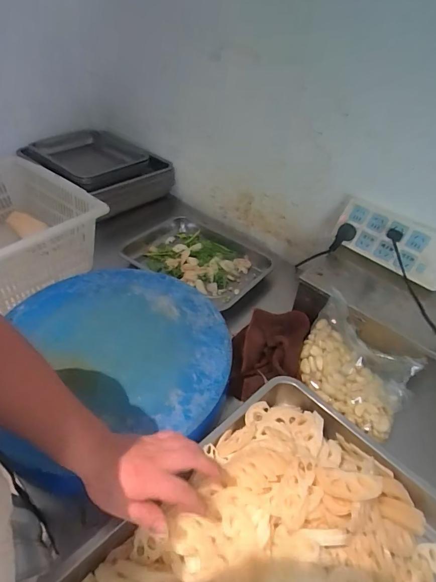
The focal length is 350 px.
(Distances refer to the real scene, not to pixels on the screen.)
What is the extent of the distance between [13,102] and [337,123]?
1.072 metres

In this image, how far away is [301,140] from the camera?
0.820 m

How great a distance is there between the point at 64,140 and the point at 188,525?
1.315 meters

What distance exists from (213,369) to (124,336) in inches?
7.17

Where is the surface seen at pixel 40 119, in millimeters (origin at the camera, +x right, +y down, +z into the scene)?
(-617, -598, 1233)

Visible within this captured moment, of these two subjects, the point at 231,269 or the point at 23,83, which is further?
the point at 23,83

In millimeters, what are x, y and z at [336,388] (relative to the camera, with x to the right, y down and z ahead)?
(204, 168, 609)

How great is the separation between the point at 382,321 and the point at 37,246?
26.67 inches

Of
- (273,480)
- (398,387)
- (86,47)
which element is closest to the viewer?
(273,480)

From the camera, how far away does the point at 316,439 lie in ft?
1.705

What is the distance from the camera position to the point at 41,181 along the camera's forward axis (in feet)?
3.074

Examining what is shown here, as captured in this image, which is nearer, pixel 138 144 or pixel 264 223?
pixel 264 223

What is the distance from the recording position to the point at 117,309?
0.704 metres

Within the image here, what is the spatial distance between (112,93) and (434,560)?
4.000ft

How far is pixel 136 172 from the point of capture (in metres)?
1.114

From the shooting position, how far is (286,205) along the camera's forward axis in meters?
0.948

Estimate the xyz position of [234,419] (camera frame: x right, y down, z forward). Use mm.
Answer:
(26, 209, 573)

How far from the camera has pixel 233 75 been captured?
0.699m

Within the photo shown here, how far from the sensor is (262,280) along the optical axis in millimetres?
852

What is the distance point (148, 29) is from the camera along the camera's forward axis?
0.658 m

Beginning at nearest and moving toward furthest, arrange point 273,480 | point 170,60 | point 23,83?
1. point 273,480
2. point 170,60
3. point 23,83

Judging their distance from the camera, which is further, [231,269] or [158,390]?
[231,269]

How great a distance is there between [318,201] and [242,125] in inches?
10.43
